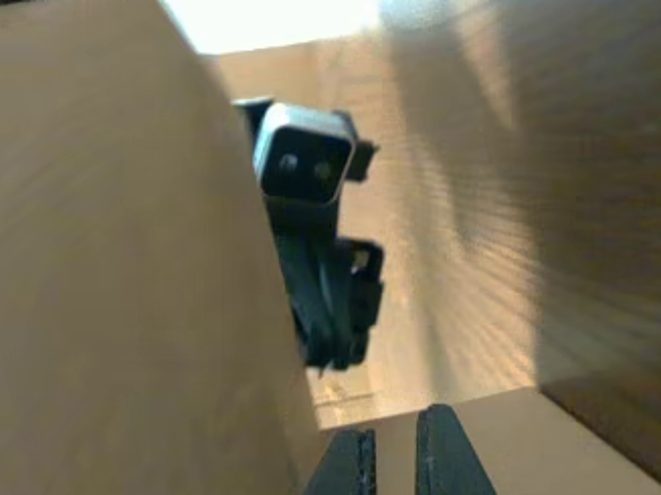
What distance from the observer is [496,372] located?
1.161 ft

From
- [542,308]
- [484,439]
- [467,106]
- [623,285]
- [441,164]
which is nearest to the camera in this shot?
[623,285]

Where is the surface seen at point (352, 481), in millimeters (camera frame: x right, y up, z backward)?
(3, -26, -73)

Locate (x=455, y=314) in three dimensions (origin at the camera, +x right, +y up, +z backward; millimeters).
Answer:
(83, -44, -428)

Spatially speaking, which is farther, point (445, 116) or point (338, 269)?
point (445, 116)

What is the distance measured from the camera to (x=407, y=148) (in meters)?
0.484

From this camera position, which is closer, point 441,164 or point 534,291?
point 534,291

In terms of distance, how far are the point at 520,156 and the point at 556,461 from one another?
0.119m

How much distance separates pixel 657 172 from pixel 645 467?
9.8cm

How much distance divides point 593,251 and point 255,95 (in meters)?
0.925

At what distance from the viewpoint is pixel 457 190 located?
369mm

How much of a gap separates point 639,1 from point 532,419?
16.6cm

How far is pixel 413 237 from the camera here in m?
0.526

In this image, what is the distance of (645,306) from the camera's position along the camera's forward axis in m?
0.187

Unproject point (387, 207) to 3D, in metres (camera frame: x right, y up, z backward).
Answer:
(0.055, 0.039, -0.626)

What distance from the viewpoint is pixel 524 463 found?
0.224 m

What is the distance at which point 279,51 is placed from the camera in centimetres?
107.9

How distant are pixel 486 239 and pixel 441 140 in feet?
0.268

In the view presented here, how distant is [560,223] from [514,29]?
7.7cm

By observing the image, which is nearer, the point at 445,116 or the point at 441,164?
the point at 445,116

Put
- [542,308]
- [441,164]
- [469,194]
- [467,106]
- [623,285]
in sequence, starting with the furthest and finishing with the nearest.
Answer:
[441,164], [469,194], [467,106], [542,308], [623,285]

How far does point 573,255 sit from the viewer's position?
0.232m

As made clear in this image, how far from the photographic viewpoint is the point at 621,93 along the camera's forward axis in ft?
0.590
